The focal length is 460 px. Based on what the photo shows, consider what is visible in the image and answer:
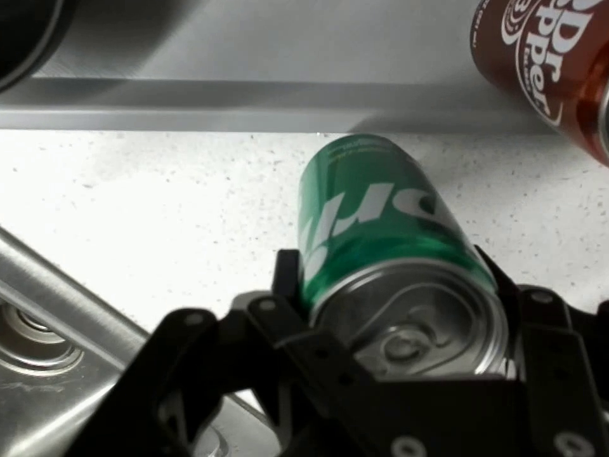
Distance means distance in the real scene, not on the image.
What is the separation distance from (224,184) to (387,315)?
145 mm

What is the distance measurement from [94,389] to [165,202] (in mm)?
349

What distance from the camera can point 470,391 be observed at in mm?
92

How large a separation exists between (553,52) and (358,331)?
0.347 ft

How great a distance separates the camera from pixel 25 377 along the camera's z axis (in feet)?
1.691

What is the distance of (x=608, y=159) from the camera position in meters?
0.136

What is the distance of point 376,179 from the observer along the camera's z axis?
16.1 cm

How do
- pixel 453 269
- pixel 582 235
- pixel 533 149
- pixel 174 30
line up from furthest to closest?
pixel 582 235, pixel 533 149, pixel 174 30, pixel 453 269

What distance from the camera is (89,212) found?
0.844ft

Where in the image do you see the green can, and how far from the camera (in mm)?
(378, 196), 152 mm

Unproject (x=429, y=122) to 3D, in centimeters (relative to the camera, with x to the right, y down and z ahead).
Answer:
(5.8, -5.0, 21.9)

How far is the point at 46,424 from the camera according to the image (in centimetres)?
53.9

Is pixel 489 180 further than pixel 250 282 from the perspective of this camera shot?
No

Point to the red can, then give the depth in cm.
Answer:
[549, 63], 14.7 cm

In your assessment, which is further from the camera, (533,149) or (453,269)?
(533,149)

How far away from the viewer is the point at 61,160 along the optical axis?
24.0 cm

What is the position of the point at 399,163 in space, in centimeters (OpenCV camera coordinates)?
(3.6, -2.5, 17.8)

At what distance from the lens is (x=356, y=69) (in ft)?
0.717

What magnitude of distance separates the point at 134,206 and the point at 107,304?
0.257 feet
